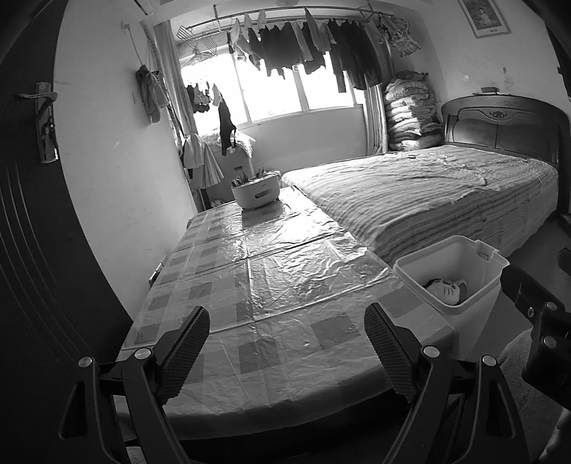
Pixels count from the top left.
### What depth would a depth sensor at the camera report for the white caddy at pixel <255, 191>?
95.1 cm.

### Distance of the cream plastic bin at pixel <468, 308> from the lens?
23.1 cm.

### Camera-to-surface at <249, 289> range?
43.7 cm.

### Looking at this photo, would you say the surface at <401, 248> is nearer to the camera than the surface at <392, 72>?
Yes.

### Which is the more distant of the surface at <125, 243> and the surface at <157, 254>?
The surface at <157, 254>.

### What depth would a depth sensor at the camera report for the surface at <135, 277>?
72.8 cm.

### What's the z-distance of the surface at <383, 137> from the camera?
265.9 cm.

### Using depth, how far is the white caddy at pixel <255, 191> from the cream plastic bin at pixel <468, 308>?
86.5 cm.

